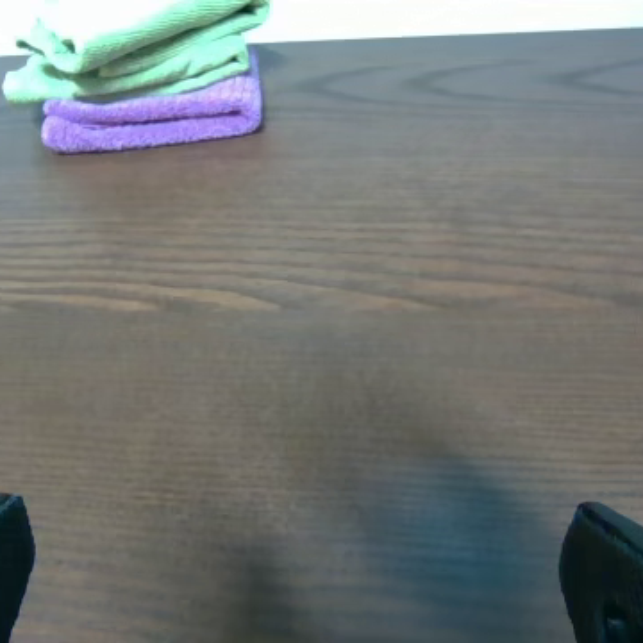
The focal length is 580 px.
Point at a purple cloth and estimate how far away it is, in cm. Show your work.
Location: (213, 113)
Endpoints: (43, 142), (260, 90)
Span in pixels = √((260 − 43)² + (142 − 90)²) = 223 px
Physical span ≈ 15.5 cm
Distance from the camera = focal length × physical span / span in pixels = 580 × 15.5 / 223 = 40.3 cm
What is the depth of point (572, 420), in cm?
23.1
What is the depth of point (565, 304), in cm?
27.6
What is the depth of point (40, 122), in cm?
45.1
